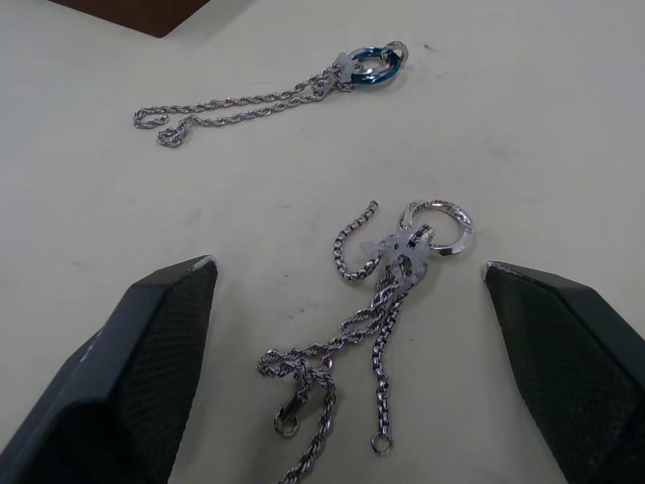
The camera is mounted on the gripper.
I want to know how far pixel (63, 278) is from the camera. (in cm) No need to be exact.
11cm
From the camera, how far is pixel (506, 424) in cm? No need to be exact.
8cm
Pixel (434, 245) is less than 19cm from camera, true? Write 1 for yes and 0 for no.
1
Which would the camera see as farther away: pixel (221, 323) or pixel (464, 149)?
Pixel (464, 149)
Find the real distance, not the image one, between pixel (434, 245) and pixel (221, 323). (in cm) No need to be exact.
6cm
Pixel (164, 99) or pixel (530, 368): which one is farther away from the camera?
Pixel (164, 99)
